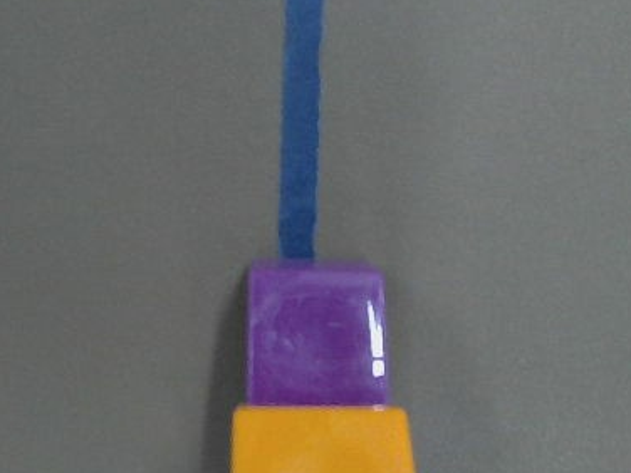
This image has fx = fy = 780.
Q1. What depth would a depth sensor at the camera report for pixel (131,269)?
A1. About 0.200 meters

Q2. depth of pixel (302,62)
A2. About 0.198 meters

Q3. Can you tell how far pixel (113,233) is from the camera?
A3. About 0.199 meters

Q4. Depth estimate for pixel (551,428), please.
A4. About 0.210 meters

